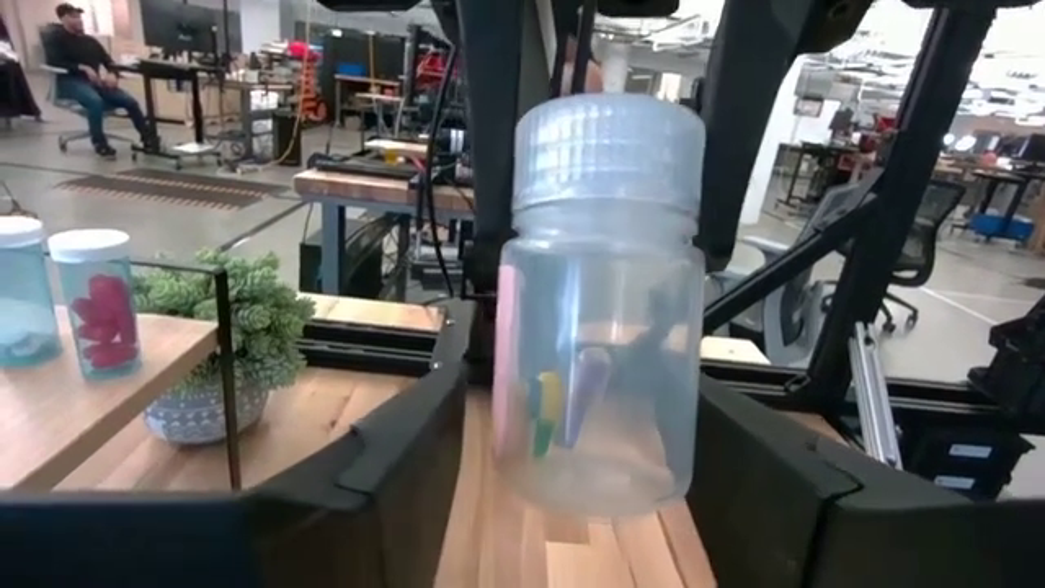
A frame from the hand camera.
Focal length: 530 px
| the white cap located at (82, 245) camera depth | 216 millimetres. |
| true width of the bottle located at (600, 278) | 33 millimetres. |
